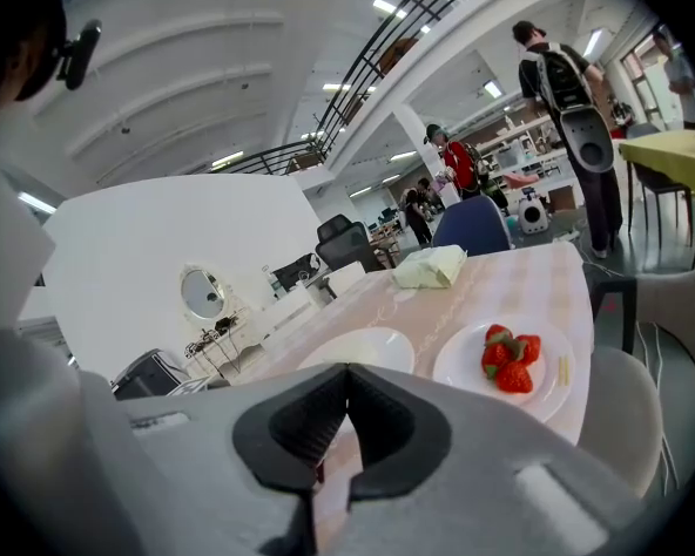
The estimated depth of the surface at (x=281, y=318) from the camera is 83.6 cm.
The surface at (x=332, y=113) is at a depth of 305.4 cm.
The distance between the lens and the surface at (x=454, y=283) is 33.7 cm.
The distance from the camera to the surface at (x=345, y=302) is 59.7 cm.
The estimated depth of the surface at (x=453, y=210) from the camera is 79.6 cm.
